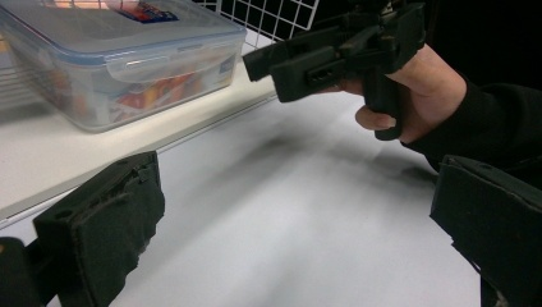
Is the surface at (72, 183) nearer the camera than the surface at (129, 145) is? Yes
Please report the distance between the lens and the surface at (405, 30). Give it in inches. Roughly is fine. 7
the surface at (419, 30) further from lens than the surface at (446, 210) Yes
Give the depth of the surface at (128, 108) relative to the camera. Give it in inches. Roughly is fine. 9
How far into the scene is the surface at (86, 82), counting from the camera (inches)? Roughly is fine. 8
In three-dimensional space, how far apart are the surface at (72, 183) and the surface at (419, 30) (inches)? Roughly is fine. 10
